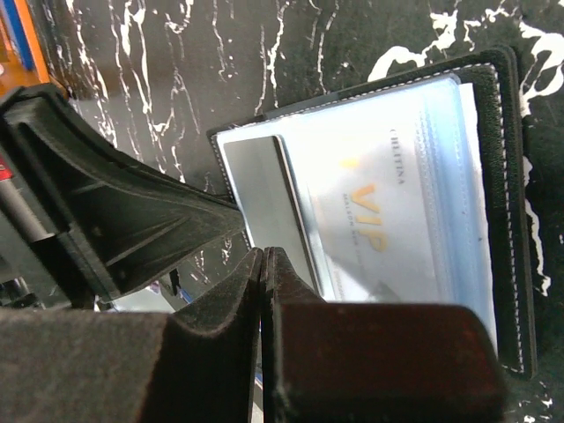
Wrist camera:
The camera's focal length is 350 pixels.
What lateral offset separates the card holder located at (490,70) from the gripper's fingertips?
Roughly 2.5 inches to the right for the card holder located at (490,70).
